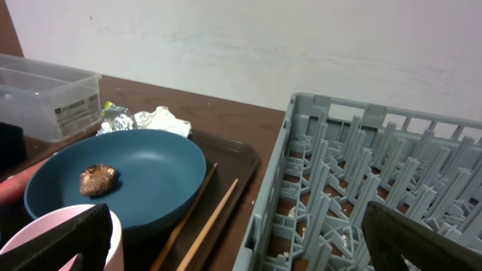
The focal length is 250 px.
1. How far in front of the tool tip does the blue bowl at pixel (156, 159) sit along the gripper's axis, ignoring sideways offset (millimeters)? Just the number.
262
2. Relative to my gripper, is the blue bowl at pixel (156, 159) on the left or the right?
left
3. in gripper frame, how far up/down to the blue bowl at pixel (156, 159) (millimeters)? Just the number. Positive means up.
-125
